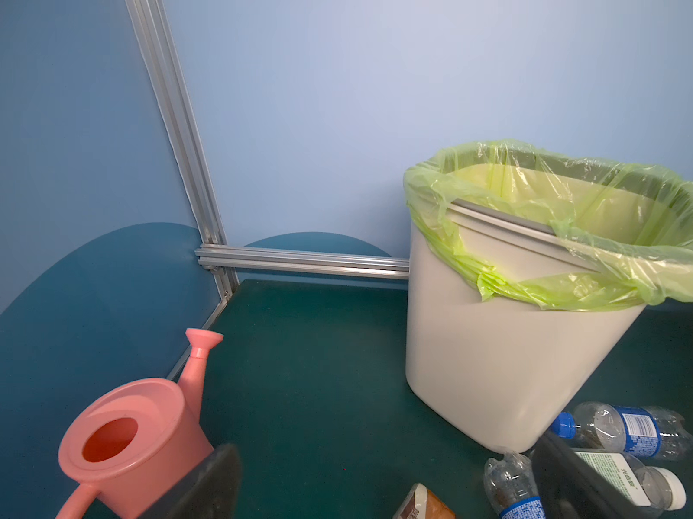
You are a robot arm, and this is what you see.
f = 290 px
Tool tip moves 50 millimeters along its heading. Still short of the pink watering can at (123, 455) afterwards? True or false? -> True
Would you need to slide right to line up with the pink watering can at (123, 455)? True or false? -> False
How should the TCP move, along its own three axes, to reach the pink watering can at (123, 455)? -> 215 millimeters to the left, 139 millimeters down, 101 millimeters forward
